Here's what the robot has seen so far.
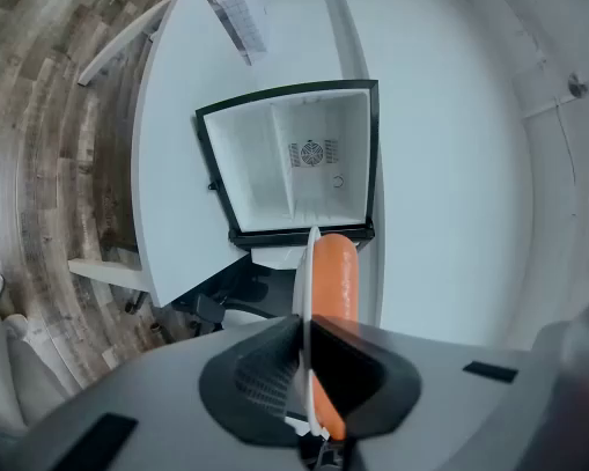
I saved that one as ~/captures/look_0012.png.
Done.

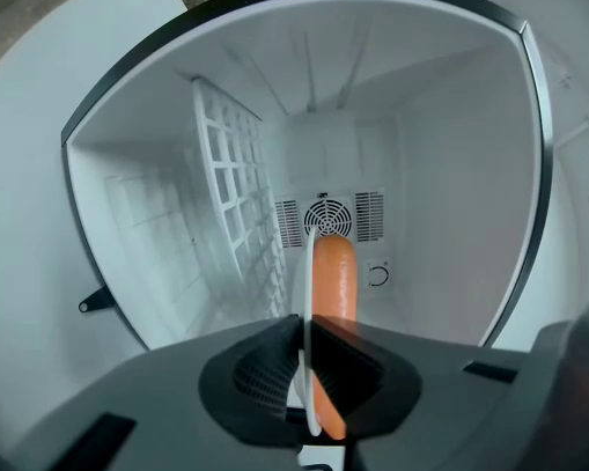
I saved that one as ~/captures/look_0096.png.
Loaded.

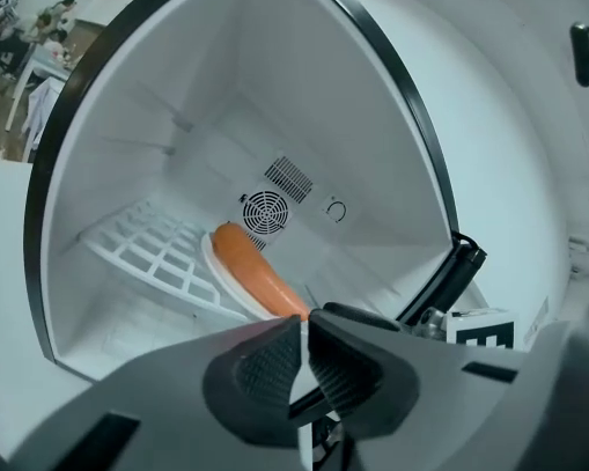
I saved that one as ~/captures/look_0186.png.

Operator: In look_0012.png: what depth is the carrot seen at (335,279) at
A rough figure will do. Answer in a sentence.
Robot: Measured from the camera, the carrot seen at (335,279) is 0.13 meters away.
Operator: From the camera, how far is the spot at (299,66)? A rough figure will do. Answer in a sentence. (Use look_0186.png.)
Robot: The spot at (299,66) appears at a camera distance of 0.12 meters.
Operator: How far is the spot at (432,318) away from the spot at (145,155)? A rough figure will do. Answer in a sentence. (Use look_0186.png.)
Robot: From the spot at (432,318) to the spot at (145,155) it is 0.35 meters.
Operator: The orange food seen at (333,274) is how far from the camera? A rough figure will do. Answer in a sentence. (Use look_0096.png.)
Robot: Along the camera's viewing axis, the orange food seen at (333,274) is 0.13 meters out.
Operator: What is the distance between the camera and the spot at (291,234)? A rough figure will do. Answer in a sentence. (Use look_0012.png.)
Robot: The spot at (291,234) has a depth from the camera of 0.57 meters.
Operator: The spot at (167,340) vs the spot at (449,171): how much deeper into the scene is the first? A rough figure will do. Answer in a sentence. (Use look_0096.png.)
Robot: The spot at (167,340) is farther from the camera than the spot at (449,171) by 0.07 meters.
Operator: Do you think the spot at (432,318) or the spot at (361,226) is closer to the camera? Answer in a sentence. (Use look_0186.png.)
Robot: Of the two, the spot at (432,318) and the spot at (361,226), the one nearest the camera is the spot at (432,318).
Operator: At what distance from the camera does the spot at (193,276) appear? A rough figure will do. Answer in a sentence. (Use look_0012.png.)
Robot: The spot at (193,276) has a depth from the camera of 0.45 meters.
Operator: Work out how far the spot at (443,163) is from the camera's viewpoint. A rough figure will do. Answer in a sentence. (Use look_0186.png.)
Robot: By my estimate, the spot at (443,163) is 0.14 meters from the camera.
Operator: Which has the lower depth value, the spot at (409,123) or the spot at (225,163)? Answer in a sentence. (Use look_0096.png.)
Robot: Between the spot at (409,123) and the spot at (225,163), the one more in the foreground is the spot at (225,163).
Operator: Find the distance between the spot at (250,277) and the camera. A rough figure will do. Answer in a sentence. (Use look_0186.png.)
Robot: In camera coordinates, the spot at (250,277) has a depth of 0.22 meters.
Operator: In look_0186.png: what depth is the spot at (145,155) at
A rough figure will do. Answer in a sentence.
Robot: The spot at (145,155) has a depth from the camera of 0.14 meters.
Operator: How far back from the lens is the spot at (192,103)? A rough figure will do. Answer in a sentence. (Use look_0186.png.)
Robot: The camera is separated from the spot at (192,103) by 0.15 meters.
